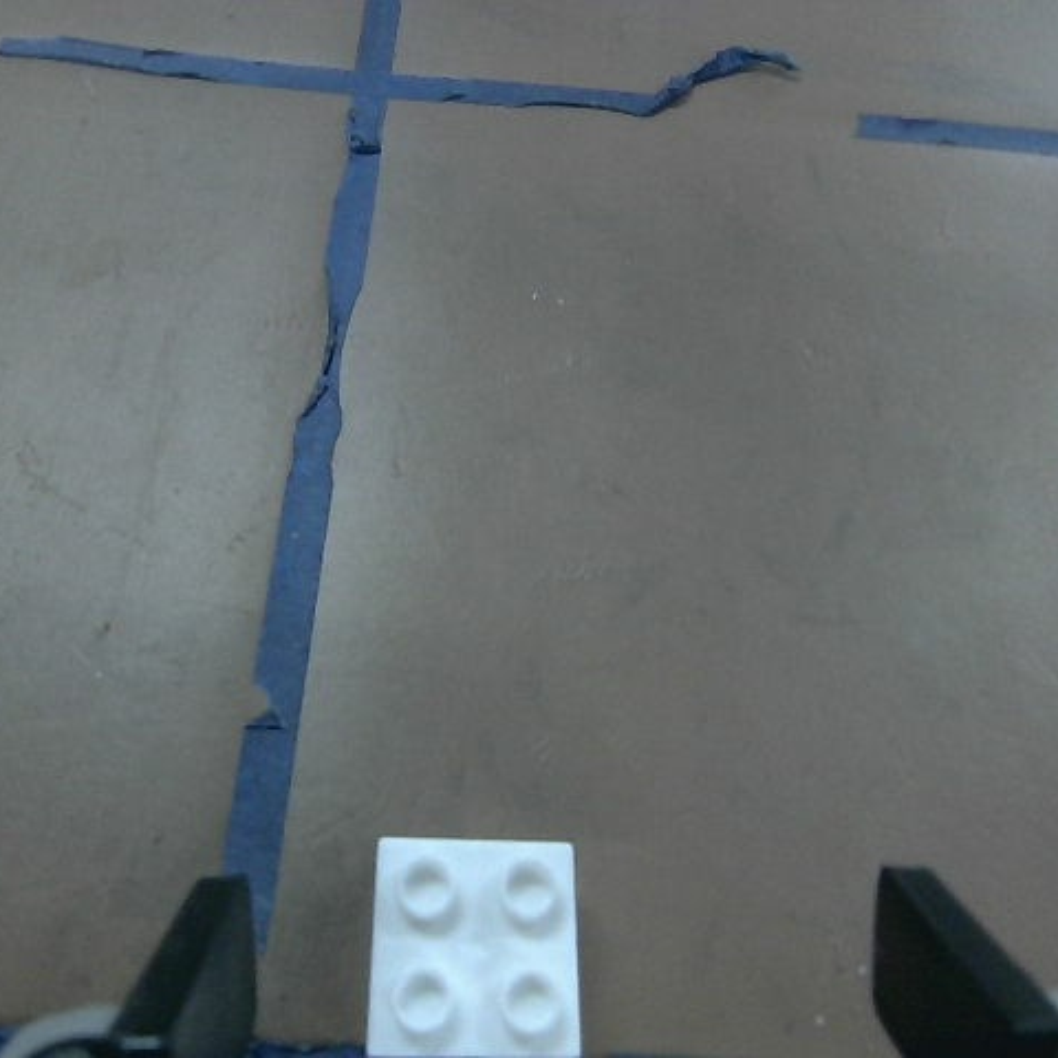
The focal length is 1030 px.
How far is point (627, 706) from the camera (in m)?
0.199
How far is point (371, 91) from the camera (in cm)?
27.9
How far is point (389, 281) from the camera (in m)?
0.247
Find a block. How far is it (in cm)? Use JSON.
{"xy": [474, 979], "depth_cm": 15.4}
